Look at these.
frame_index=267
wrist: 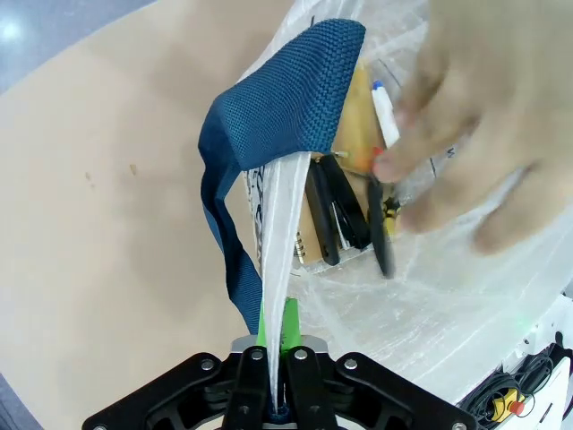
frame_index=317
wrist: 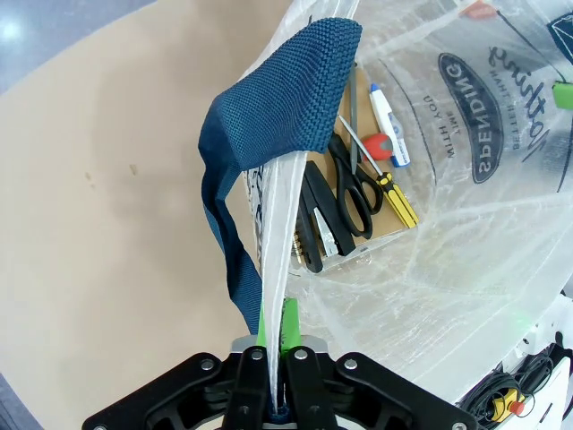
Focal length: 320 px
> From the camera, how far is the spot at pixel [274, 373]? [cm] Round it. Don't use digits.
ten centimetres
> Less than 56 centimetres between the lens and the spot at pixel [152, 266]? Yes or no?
yes
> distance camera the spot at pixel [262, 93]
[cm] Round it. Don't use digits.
eleven centimetres
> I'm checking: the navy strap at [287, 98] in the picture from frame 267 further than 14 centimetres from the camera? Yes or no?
no
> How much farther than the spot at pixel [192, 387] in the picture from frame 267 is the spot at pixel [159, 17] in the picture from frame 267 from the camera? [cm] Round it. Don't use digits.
twenty-four centimetres
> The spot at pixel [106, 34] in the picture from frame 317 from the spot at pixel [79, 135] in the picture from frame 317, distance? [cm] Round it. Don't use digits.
fourteen centimetres
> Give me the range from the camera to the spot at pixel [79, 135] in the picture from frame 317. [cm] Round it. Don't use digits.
thirty-three centimetres
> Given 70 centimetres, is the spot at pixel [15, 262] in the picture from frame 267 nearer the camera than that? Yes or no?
yes
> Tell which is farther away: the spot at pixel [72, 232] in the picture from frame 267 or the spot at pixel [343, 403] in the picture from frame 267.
the spot at pixel [72, 232] in the picture from frame 267
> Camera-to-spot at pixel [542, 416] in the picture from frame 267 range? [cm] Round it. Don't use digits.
seventy-four centimetres
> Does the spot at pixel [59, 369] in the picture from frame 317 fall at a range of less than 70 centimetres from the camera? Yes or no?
yes
